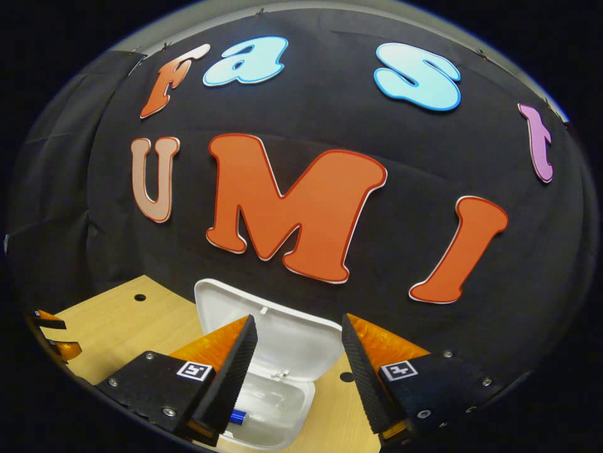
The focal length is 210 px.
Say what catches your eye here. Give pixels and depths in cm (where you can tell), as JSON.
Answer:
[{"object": "wall", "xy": [334, 94], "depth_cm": 28.1}, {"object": "bin", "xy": [271, 402]}]

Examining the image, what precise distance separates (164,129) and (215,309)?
0.52m

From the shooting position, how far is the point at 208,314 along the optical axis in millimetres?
213

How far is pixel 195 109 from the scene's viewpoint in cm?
35.0

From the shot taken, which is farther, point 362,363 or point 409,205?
point 409,205

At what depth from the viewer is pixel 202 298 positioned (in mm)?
203

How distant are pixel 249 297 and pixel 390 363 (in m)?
0.14

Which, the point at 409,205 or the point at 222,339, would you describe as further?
the point at 409,205

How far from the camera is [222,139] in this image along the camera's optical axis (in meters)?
0.35

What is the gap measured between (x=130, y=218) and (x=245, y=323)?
2.476 feet

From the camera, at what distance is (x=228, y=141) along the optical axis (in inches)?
13.90

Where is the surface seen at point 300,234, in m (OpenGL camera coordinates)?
(-0.002, -0.017, -0.382)

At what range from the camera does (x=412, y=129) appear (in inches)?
10.75

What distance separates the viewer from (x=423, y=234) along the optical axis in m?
0.32

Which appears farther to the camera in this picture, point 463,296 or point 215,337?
point 463,296

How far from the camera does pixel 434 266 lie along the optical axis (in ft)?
1.10

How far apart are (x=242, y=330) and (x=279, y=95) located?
1.331 feet

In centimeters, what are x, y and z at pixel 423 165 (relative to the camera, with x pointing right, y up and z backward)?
(21.0, 12.1, -28.7)
